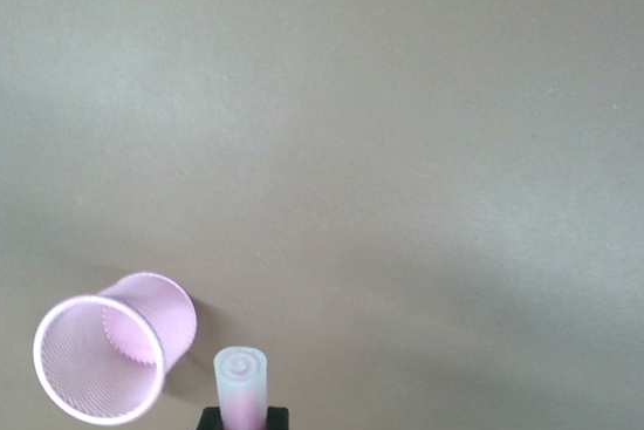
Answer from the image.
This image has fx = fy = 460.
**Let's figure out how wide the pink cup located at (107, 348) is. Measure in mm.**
83 mm

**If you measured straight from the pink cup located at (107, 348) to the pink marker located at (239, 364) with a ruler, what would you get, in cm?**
27.9 cm

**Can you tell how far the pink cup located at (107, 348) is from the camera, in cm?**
38.0 cm

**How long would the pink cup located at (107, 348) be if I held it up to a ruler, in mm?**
123 mm

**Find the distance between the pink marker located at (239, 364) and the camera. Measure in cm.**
13.5 cm

